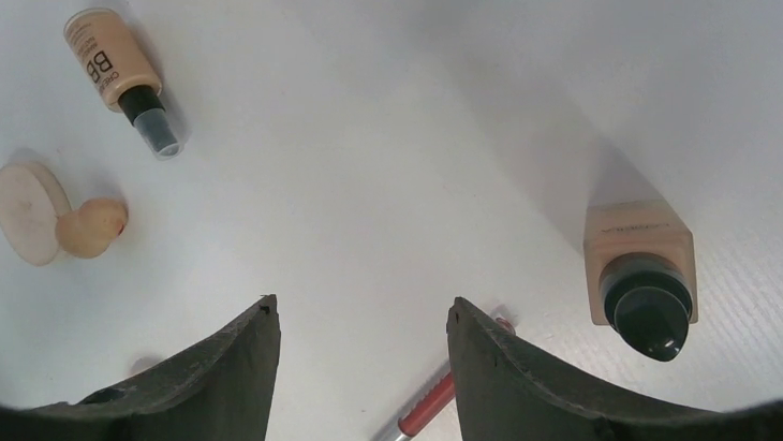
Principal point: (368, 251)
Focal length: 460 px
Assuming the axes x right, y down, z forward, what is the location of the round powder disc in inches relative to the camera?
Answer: (-11.0, -1.6, 15.0)
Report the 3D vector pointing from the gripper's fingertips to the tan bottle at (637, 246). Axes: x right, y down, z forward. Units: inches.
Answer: (3.5, -0.7, -0.1)
